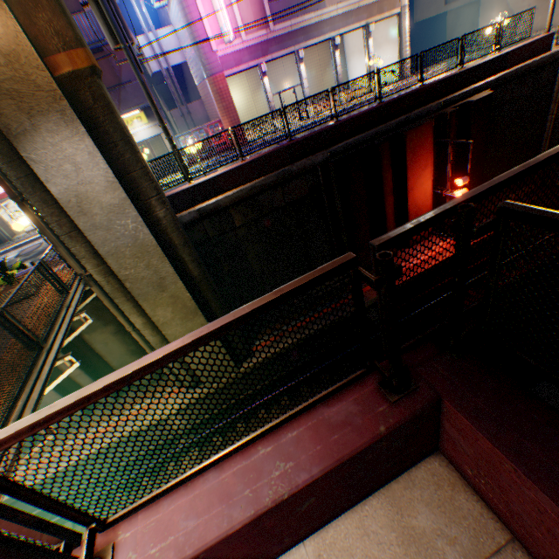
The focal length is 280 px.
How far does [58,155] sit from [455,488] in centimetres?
934

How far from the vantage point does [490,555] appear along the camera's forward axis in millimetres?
2049

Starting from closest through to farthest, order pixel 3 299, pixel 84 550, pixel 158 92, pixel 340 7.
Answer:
1. pixel 84 550
2. pixel 3 299
3. pixel 340 7
4. pixel 158 92

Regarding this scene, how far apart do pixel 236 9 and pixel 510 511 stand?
23414 millimetres

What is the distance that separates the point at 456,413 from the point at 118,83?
22.4m

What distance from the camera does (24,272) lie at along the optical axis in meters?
12.0

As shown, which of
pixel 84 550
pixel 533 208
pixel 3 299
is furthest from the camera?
pixel 3 299

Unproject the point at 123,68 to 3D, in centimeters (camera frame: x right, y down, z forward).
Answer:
(-876, -1186, 1571)

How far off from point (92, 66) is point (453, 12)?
135 ft

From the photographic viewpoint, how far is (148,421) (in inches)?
453

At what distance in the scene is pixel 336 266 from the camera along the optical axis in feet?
5.52

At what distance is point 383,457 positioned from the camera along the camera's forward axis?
2.25m

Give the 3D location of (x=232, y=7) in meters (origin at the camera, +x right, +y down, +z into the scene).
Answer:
(-2.78, -16.17, 16.61)

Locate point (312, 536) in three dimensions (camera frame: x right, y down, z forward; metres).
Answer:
(0.28, 2.23, 2.42)

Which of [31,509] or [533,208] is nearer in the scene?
[533,208]

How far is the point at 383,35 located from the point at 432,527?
30.4 m

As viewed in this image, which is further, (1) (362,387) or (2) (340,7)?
(2) (340,7)

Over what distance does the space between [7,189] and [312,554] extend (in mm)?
9860

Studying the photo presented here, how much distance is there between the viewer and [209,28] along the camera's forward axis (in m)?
16.6

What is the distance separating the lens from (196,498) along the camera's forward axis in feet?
6.78

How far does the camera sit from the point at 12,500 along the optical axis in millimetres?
10789

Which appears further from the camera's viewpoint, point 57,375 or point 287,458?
point 57,375

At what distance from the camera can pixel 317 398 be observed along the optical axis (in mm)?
2240
